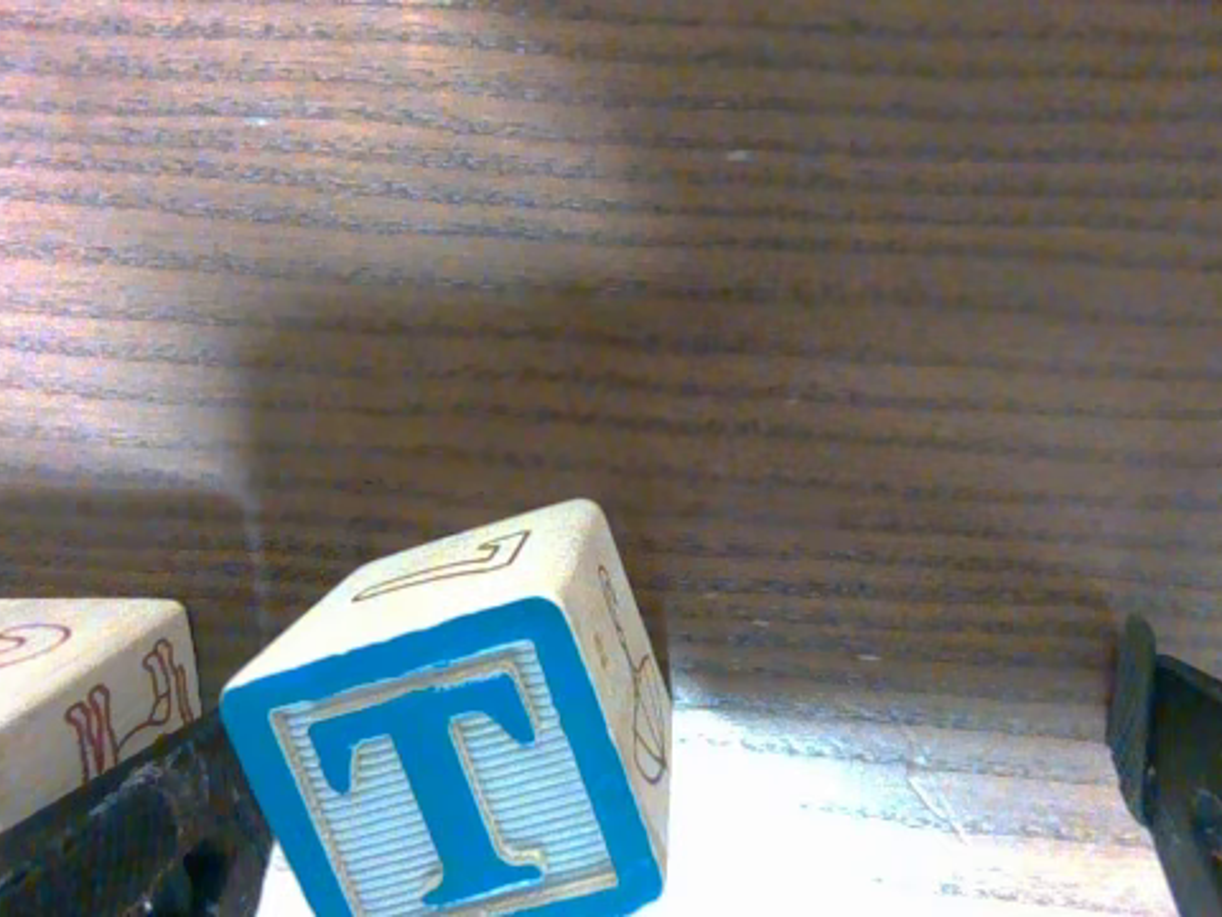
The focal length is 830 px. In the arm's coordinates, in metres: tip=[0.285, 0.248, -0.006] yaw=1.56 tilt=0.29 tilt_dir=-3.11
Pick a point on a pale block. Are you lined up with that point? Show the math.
Pale block: pixel (14, 701)
Where the gripper would land: (677, 758)
Gap right in the image: about -0.058 m
Gap up in the image: about 0.015 m
Image right, in the arm's axes = (cos(yaw), sin(yaw)) = (cos(1.56), sin(1.56)) = (0.011, 1.000)
Image up, in the arm's axes = (-sin(yaw), cos(yaw)) = (-1.000, 0.011)
Move = gap right * image right + gap up * image up = -0.058 * (0.011, 1.000) + 0.015 * (-1.000, 0.011) = (-0.016, -0.058) m
Goal = tip + move = (0.285, 0.248) + (-0.016, -0.058) = (0.269, 0.190) m
Length of the move = sqrt((-0.016)^2 + (-0.058)^2) = 0.060 m
Lined up (within 0.02 m)? 0.060 >= 0.02, so no
